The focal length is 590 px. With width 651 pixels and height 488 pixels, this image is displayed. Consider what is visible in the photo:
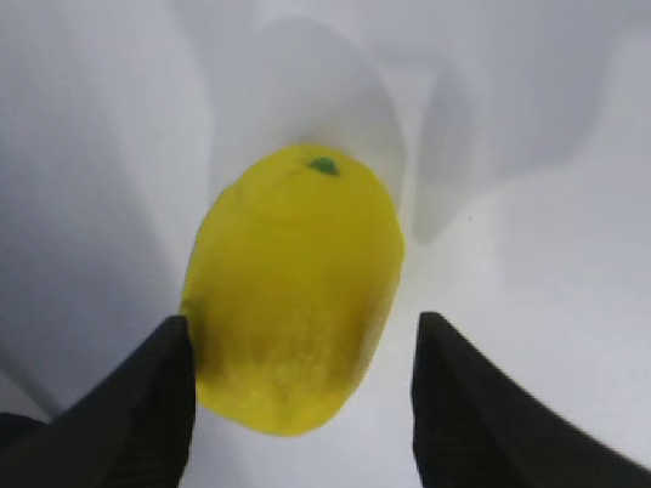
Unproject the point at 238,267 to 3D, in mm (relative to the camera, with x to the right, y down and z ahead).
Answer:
(-18, 5, 121)

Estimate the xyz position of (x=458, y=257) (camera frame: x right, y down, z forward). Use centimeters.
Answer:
(3.4, 0.4, 15.3)

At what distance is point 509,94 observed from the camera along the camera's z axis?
133 millimetres

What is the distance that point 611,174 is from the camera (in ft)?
0.436

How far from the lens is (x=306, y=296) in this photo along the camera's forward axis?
11.8cm

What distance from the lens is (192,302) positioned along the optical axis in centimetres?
12.5

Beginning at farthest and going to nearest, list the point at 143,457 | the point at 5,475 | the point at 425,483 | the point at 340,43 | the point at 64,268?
1. the point at 64,268
2. the point at 340,43
3. the point at 425,483
4. the point at 143,457
5. the point at 5,475

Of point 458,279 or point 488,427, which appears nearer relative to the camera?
point 488,427

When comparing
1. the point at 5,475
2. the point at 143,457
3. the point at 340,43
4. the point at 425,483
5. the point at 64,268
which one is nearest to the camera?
the point at 5,475

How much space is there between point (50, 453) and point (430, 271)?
4.19 inches

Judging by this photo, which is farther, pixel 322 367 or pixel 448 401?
pixel 322 367

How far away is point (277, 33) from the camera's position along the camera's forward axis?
145 millimetres

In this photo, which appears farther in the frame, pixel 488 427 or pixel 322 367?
pixel 322 367

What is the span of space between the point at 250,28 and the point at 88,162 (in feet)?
0.233

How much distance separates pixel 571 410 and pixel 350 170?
0.282 feet

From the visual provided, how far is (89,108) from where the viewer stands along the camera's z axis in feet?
0.568

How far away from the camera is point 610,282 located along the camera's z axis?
143 millimetres

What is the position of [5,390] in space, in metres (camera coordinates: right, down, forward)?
(-0.134, 0.061, 0.248)

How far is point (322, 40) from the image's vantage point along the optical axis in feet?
0.464

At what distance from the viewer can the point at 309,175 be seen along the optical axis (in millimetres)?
136

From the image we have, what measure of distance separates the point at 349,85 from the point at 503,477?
9.8 cm

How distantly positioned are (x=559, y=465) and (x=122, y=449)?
0.174ft

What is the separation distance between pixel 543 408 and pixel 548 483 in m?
0.020
